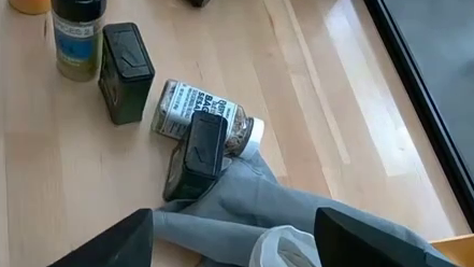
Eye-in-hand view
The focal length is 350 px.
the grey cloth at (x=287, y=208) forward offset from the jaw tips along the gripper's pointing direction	15.6 centimeters.
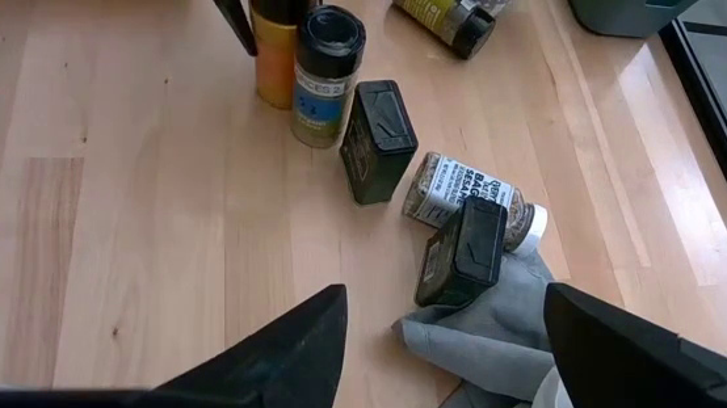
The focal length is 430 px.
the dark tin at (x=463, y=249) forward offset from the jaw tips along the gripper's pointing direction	14.7 centimeters.
